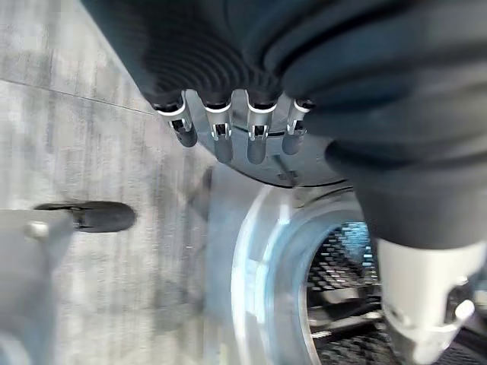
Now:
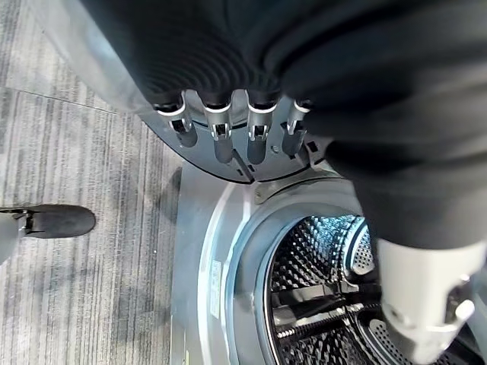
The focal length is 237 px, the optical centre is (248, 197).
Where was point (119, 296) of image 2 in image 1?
[157, 288]
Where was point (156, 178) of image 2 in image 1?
[189, 177]
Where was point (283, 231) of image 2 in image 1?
[322, 235]
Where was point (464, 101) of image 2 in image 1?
on the gripper
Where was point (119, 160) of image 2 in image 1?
[156, 159]
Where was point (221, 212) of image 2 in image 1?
[256, 213]
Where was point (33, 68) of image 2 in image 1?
[74, 71]
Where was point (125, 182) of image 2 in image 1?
[161, 180]
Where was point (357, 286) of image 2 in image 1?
hidden
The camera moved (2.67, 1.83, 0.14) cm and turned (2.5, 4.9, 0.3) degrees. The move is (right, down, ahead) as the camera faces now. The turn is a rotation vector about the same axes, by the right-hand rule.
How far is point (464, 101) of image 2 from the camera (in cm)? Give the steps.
In image 1: it moves with the camera, so can't triangulate
Depth by eye ≈ 4.3 cm
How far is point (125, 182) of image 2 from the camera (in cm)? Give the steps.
In image 1: (161, 180)
Lens distortion: small
Corrected for the turn = (161, 180) rotated by (-2.5, -4.9, -0.3) degrees = (137, 190)
Shift in x = 137 - 125 = 12 px
Pixels from centre = 137 - 248 = -111 px
Depth = (focal length · move right - pixels from centre · move ahead) / shift = (237 · 2.67 - (-111) · 0.14) / 12 = (632.79 - (-15.54)) / 12 = 648.33 / 12 = 54.0 cm
